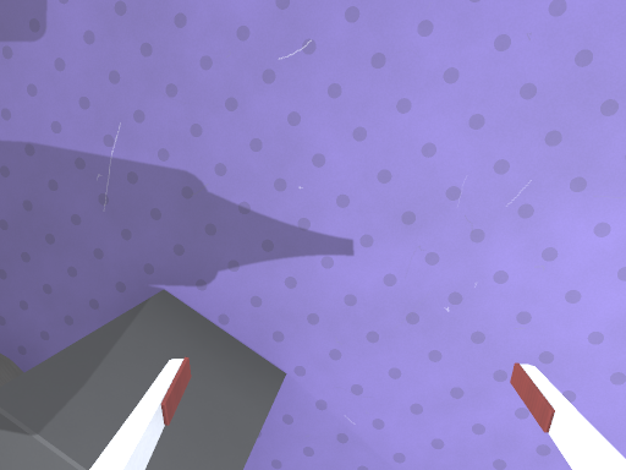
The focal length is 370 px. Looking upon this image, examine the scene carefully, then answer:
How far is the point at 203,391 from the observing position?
0.531 feet

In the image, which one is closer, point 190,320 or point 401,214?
point 401,214

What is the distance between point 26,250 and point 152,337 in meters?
0.114

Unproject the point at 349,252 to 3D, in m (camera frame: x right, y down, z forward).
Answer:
(0.018, 0.009, 0.183)

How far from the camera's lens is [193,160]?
0.189 m

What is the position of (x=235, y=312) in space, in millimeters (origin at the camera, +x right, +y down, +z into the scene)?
(-43, 43, 202)

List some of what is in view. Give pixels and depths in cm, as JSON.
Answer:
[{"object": "box", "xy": [116, 375], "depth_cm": 14.5}]

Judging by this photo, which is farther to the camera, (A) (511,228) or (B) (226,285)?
(B) (226,285)

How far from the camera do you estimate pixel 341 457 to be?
20.8 centimetres

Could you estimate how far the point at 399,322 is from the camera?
7.32 inches

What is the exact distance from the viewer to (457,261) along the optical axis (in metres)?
0.174

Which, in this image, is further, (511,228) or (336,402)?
(336,402)

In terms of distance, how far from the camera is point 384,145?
170 millimetres

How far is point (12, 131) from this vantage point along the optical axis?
20.5cm

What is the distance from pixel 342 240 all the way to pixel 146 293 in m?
0.117

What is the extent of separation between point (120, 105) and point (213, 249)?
8.7 cm

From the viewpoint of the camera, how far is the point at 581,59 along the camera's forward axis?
14.9 centimetres

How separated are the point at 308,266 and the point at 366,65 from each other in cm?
9.8
